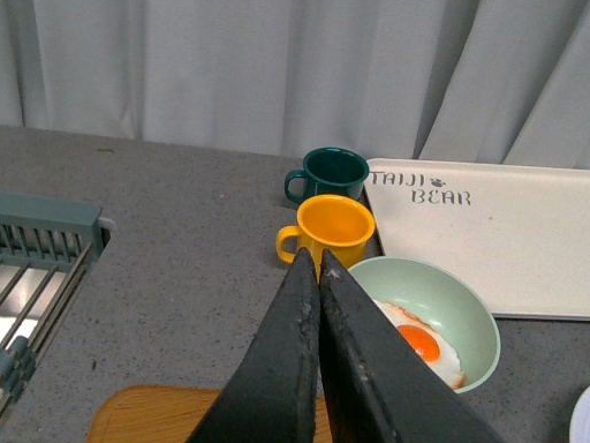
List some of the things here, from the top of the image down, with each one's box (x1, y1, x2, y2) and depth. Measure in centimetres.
- dark green mug: [285, 148, 369, 203], 55.6 cm
- yellow mug: [275, 194, 376, 275], 48.0 cm
- light green bowl: [348, 256, 500, 393], 42.1 cm
- fried egg: [373, 300, 466, 389], 38.2 cm

